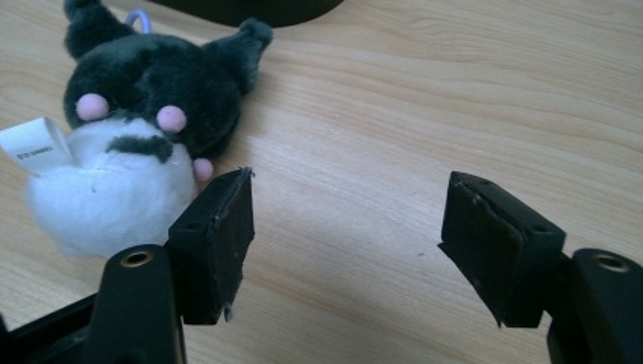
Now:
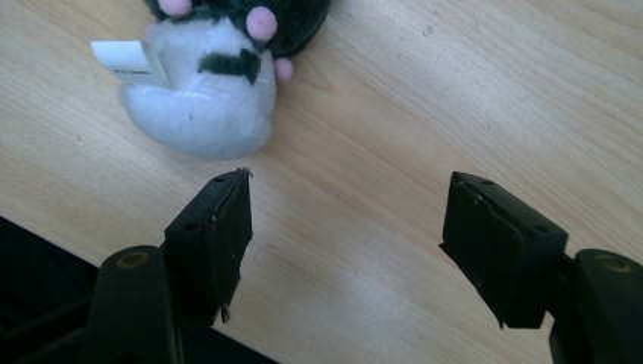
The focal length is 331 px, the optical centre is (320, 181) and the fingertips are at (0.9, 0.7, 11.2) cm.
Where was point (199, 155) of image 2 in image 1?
[104, 240]
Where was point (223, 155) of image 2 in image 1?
[133, 239]
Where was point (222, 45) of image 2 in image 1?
[132, 131]
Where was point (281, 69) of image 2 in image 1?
[199, 165]
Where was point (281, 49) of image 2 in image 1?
[196, 146]
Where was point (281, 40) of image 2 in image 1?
[194, 136]
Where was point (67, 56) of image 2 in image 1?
out of view
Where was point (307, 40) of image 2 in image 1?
[221, 141]
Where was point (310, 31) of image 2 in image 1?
[222, 131]
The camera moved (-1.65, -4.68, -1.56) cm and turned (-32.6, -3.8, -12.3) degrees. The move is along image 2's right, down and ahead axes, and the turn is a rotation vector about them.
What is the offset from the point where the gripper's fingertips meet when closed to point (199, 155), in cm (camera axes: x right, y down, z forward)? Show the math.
In image 1: (104, 240)
Lens distortion: small
With the camera's turn undone = (104, 240) rotated by (32.6, 3.8, 12.3) degrees = (127, -4)
Shift in y = -4 - 155 = -159 px
Pixels from centre = -4 - 181 = -185 px
Depth = (focal length * move down - pixels from centre * move ahead) / shift = (331 * (-4.68) - (-185) * (-1.56)) / (-159) = (-1549.08 - 288.6) / (-159) = -1837.68 / (-159) = 11.6 cm
Right of the camera = (x - centre x) * depth / focal length = (199 - 320) * 11.6 / 331 = -4.2 cm
Down from the camera = (y - centre y) * depth / focal length = (155 - 181) * 11.6 / 331 = -0.9 cm
Offset = (right, down, depth) - fingertips = (-4.2, -0.9, 11.6) - (0.9, 0.7, 11.2) = (-5.1, -1.6, 0.4) cm
Between the fingers? no
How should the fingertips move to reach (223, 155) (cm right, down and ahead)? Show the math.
In image 1: (133, 239)
Lens distortion: small
With the camera's turn undone = (133, 239) rotated by (32.6, 3.8, 12.3) degrees = (157, 2)
Shift in y = 2 - 155 = -153 px
Pixels from centre = 2 - 181 = -179 px
Depth = (focal length * move down - pixels from centre * move ahead) / shift = (331 * (-4.68) - (-179) * (-1.56)) / (-153) = (-1549.08 - 279.24) / (-153) = -1828.32 / (-153) = 11.9 cm
Right of the camera = (x - centre x) * depth / focal length = (223 - 320) * 11.9 / 331 = -3.5 cm
Down from the camera = (y - centre y) * depth / focal length = (155 - 181) * 11.9 / 331 = -0.9 cm
Offset = (right, down, depth) - fingertips = (-3.5, -0.9, 11.9) - (0.9, 0.7, 11.2) = (-4.4, -1.6, 0.7) cm
Between the fingers? maybe
